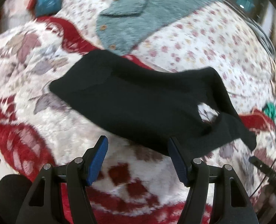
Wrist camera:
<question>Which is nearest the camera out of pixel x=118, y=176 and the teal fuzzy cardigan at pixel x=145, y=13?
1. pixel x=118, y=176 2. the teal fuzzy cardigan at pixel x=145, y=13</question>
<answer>1</answer>
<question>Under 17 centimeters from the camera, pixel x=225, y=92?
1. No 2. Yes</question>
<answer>1</answer>
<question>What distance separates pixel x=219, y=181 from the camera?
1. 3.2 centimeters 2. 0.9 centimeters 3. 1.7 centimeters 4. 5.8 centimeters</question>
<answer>4</answer>
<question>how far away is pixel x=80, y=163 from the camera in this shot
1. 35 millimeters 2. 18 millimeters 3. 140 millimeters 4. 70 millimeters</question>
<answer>4</answer>
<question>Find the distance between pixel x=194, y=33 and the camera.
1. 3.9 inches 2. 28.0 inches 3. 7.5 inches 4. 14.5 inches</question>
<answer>4</answer>
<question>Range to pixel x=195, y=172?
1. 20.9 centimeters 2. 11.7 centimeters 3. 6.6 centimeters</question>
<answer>3</answer>
